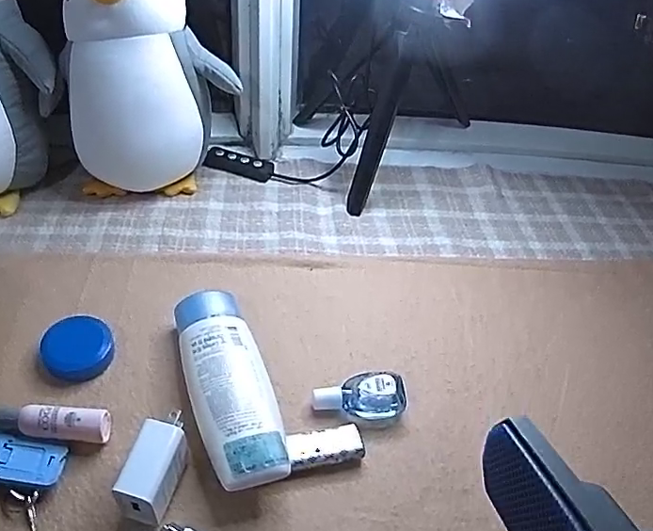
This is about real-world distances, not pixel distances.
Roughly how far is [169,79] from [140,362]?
23.2cm

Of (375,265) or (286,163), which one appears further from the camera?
(286,163)

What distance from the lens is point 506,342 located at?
1.328ft

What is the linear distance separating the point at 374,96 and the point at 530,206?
0.609 ft

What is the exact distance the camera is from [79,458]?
0.992 ft

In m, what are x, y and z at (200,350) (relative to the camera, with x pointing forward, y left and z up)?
(0.338, 0.074, -0.051)

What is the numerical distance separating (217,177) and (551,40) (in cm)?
38.9

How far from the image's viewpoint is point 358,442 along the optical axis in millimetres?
320

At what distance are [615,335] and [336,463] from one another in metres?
0.251

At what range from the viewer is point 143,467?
271mm

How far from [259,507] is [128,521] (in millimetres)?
71

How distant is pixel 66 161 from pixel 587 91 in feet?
1.920

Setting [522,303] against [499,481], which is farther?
[522,303]

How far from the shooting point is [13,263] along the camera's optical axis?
1.377ft

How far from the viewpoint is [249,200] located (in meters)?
0.513

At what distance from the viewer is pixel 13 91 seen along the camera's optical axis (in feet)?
1.445

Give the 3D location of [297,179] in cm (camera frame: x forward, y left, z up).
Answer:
(54.1, 2.6, 8.1)

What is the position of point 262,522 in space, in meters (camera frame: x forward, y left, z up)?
(0.289, 0.031, -0.138)

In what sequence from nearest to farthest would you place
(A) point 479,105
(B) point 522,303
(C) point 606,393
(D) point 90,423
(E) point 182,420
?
(D) point 90,423 < (E) point 182,420 < (C) point 606,393 < (B) point 522,303 < (A) point 479,105

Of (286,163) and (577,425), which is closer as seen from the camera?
(577,425)

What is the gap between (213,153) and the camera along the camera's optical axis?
55.1cm

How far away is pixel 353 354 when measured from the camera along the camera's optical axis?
0.386 meters

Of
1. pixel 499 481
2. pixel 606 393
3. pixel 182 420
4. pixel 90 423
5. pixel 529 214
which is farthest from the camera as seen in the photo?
pixel 529 214
